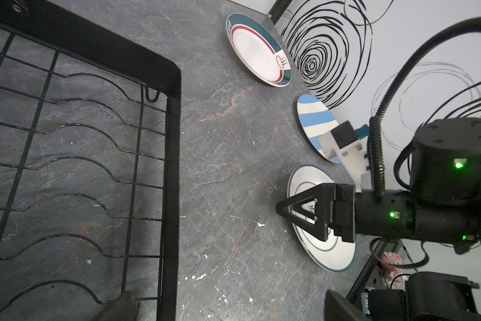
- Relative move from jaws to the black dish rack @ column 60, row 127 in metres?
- Left by 0.165 metres, up by 0.044 metres, forward by 0.143 metres
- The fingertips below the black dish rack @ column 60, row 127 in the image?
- Yes
